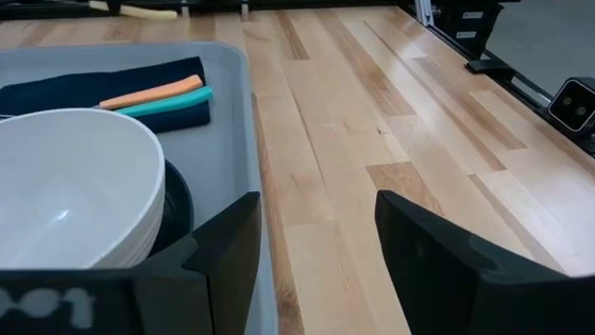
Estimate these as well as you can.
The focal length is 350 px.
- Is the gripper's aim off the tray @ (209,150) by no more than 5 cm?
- Nope.
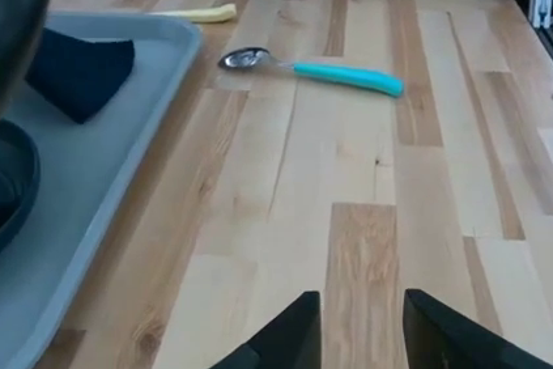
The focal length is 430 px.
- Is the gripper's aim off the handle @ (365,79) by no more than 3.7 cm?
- Nope.
